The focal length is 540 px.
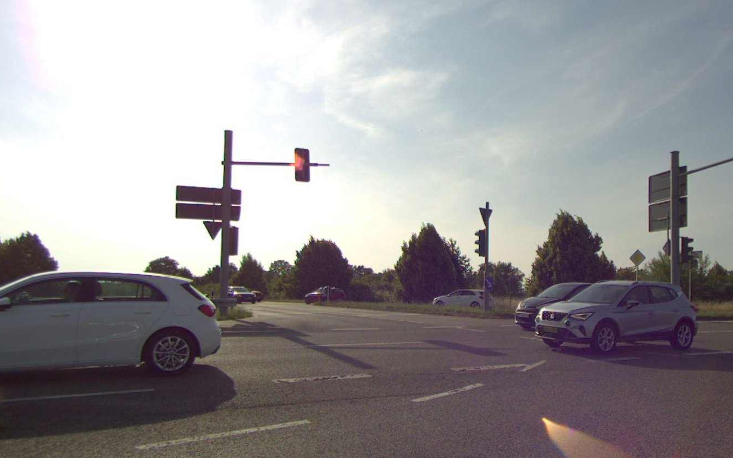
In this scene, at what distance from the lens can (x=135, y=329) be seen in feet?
25.3

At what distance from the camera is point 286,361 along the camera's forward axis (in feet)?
29.7

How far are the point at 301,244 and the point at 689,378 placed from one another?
184ft

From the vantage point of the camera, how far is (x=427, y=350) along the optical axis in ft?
34.5

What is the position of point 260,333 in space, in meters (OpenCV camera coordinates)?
(-1.62, 1.55, 8.44)

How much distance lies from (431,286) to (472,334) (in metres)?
37.9

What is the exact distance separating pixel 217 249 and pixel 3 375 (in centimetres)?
1562

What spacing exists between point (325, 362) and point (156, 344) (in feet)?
8.18

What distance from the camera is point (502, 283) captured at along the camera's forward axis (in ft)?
253

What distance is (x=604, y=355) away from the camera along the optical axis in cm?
1012

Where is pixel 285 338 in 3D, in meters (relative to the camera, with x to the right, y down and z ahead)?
(-1.80, 2.36, 12.26)

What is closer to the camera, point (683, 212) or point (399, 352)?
point (399, 352)

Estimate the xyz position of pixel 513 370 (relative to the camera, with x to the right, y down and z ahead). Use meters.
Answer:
(2.31, 2.14, 8.21)

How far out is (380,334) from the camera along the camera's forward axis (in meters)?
13.1

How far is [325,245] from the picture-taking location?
6322 cm

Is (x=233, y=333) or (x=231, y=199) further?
(x=231, y=199)

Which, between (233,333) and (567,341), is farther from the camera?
(567,341)

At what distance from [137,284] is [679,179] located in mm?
23654

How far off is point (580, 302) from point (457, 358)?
13.6ft

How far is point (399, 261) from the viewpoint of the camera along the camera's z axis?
52470 millimetres

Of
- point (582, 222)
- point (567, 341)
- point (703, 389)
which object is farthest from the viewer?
point (582, 222)

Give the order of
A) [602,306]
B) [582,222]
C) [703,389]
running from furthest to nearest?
[582,222] > [602,306] > [703,389]

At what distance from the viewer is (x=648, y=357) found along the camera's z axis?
991 centimetres
